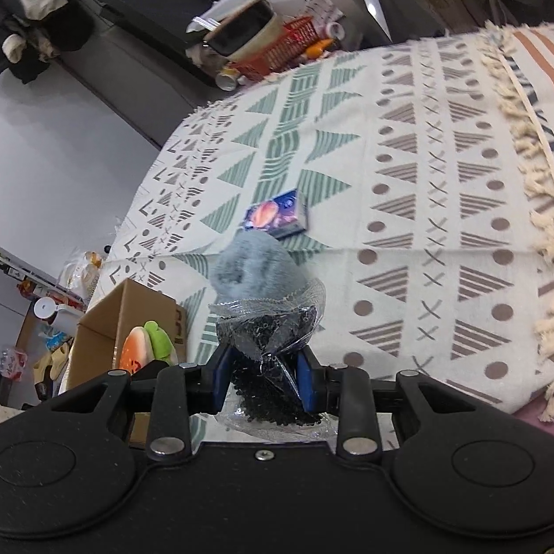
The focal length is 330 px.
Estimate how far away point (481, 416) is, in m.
0.058
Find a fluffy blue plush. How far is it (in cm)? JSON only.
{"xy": [254, 269], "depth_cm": 27.6}
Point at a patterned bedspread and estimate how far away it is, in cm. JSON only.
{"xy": [405, 147], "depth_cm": 31.4}
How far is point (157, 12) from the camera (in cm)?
58.9
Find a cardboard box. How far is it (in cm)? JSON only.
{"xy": [131, 304], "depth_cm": 33.9}
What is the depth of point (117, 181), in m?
1.494
